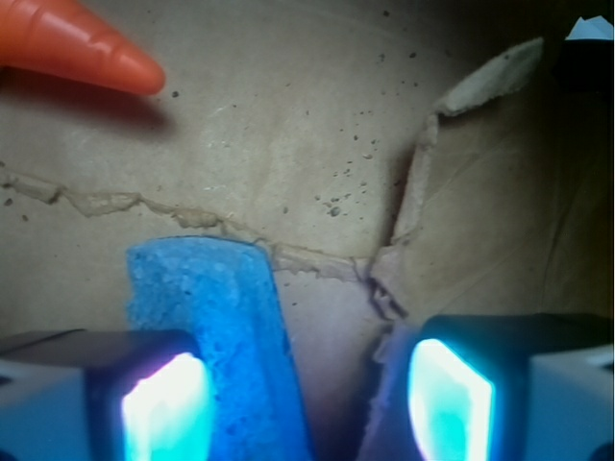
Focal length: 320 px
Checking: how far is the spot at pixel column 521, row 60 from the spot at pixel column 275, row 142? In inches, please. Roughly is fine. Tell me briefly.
The distance is about 2 inches.
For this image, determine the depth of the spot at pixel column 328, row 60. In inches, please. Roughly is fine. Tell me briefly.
Roughly 3 inches.
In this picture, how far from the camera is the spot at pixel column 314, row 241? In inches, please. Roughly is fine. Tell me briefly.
Around 3 inches.
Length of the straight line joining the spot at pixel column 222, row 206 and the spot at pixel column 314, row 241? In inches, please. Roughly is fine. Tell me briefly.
~1 inch
